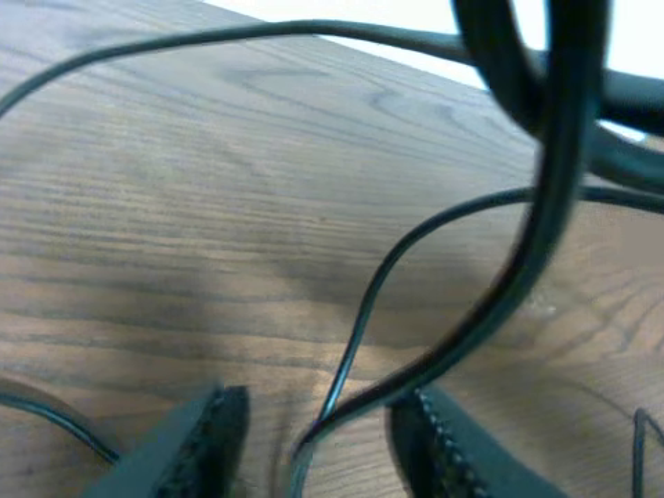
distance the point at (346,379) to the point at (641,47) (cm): 61
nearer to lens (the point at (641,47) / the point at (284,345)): point at (284,345)
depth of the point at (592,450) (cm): 29
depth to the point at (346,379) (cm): 24
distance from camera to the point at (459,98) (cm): 52
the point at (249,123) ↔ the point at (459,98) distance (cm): 30
